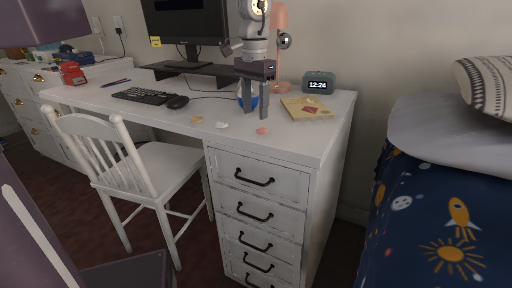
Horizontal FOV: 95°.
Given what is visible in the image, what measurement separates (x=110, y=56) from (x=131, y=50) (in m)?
0.207

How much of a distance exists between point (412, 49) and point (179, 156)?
104.1 centimetres

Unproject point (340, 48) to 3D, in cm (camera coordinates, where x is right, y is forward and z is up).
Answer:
(34.2, 96.1, 38.6)

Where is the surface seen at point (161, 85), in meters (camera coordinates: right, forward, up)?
(-0.469, 1.180, 0.291)

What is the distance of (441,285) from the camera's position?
1.172 ft

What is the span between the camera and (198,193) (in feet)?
5.161

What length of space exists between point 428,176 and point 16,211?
787 millimetres

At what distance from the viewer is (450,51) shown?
31.64 inches

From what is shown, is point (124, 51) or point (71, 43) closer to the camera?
point (124, 51)

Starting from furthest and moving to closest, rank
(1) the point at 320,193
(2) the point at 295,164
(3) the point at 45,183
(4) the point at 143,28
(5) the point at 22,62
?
(3) the point at 45,183 > (5) the point at 22,62 > (4) the point at 143,28 > (1) the point at 320,193 > (2) the point at 295,164

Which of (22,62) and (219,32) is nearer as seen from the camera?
(219,32)

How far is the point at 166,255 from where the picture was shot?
2.976 ft

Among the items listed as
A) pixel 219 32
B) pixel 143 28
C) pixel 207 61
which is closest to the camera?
pixel 219 32

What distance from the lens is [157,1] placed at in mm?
1127

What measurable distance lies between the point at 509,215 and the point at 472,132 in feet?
0.673

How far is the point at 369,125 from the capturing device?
1043 mm

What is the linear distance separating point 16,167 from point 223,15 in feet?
7.097

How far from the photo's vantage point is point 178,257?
42.37 inches

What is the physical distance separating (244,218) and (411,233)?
0.489 metres

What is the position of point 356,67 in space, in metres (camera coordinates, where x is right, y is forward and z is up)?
(0.408, 0.964, 0.311)

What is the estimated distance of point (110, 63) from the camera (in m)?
1.445

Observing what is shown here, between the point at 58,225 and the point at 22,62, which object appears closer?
the point at 58,225

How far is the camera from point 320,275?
41.86 inches
